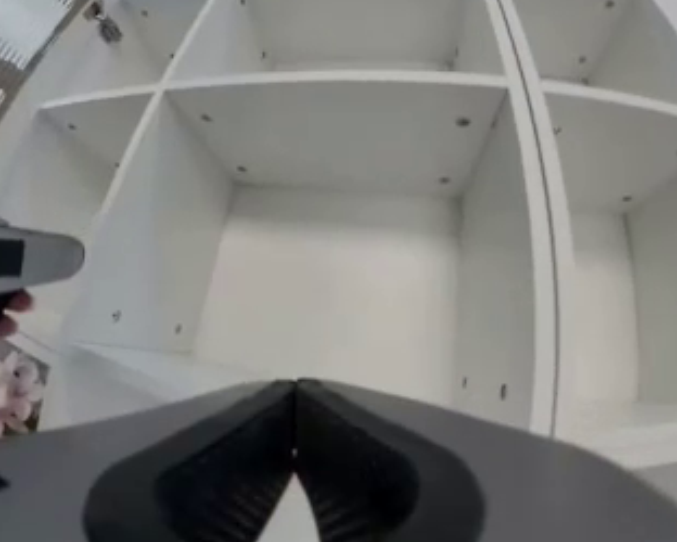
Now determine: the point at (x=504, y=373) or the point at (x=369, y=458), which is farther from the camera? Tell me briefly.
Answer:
The point at (x=504, y=373) lies farther out.
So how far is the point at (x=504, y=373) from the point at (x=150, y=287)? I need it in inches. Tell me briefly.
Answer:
roughly 15.1 inches
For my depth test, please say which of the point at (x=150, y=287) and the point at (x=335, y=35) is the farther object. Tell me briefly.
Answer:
I'd go with the point at (x=335, y=35).
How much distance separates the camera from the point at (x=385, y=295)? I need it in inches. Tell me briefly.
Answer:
18.6 inches, roughly.
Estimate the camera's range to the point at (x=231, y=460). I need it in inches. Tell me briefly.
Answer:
3.0 inches or so.
